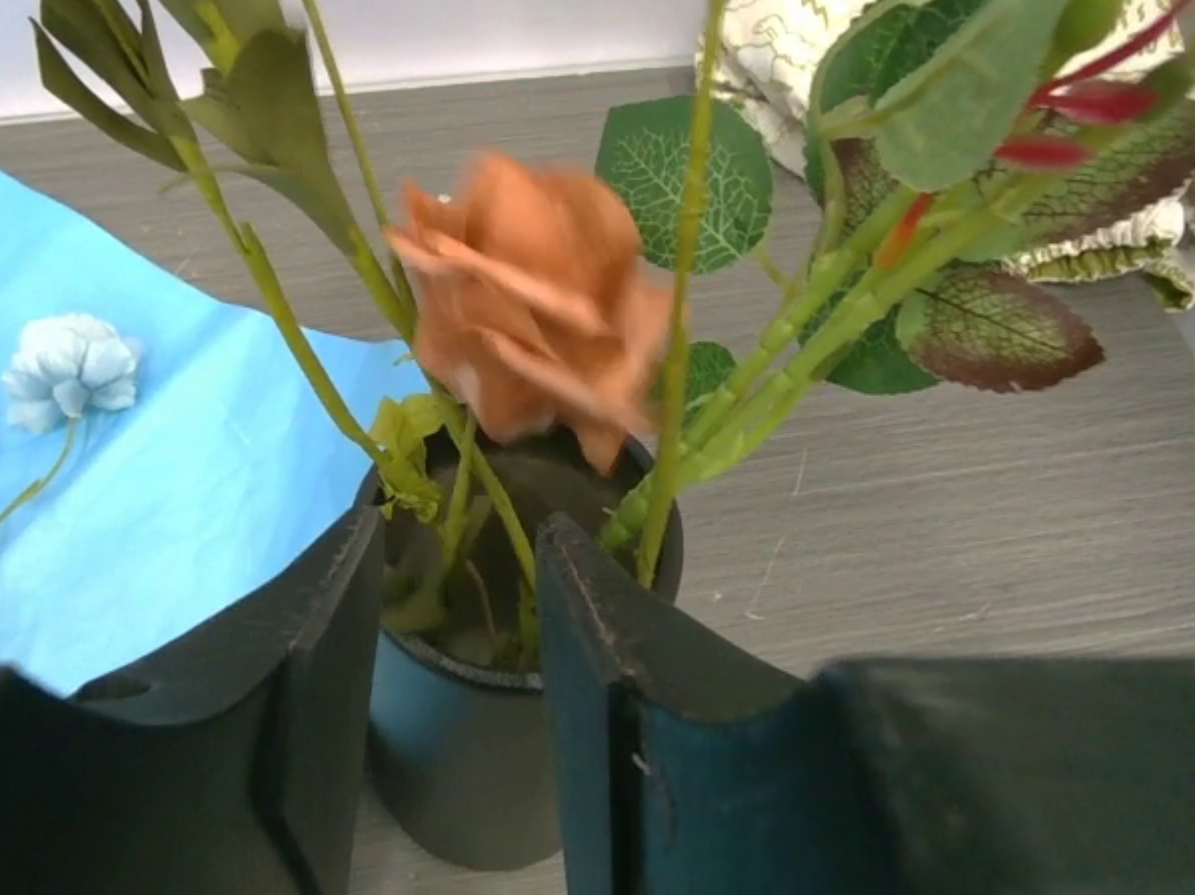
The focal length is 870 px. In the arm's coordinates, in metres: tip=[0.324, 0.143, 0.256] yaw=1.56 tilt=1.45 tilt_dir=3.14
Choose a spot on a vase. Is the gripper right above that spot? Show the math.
Vase: at (460, 736)
Going straight down, the gripper lands at: (462, 612)
Error right in the picture ~ -0.002 m
Error up in the picture ~ -0.018 m
Picture right, in the arm's axes = (cos(yaw), sin(yaw)) = (cos(1.56), sin(1.56)) = (0.011, 1.000)
Picture up, in the arm's axes = (-sin(yaw), cos(yaw)) = (-1.000, 0.011)
Move = error right * picture right + error up * picture up = -0.002 * (0.011, 1.000) + (-0.018) * (-1.000, 0.011) = (0.018, -0.002) m
New position = tip + move = (0.324, 0.143) + (0.018, -0.002) = (0.342, 0.141) m
Length of the move = sqrt(0.018**2 + (-0.002)**2) = 0.018 m
Lined up (within 0.02 m)? 0.018 < 0.02, so yes
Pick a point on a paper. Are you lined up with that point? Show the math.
Paper: at (208, 480)
Going straight down, the gripper lands at: (462, 612)
Error right in the picture ~ -0.130 m
Error up in the picture ~ 0.139 m
Picture right, in the arm's axes = (cos(yaw), sin(yaw)) = (cos(1.56), sin(1.56)) = (0.011, 1.000)
Picture up, in the arm's axes = (-sin(yaw), cos(yaw)) = (-1.000, 0.011)
Move = error right * picture right + error up * picture up = -0.130 * (0.011, 1.000) + 0.139 * (-1.000, 0.011) = (-0.140, -0.128) m
New position = tip + move = (0.324, 0.143) + (-0.140, -0.128) = (0.184, 0.015) m
Length of the move = sqrt((-0.140)**2 + (-0.128)**2) = 0.190 m
Lined up (within 0.02 m)? 0.190 >= 0.02, so no
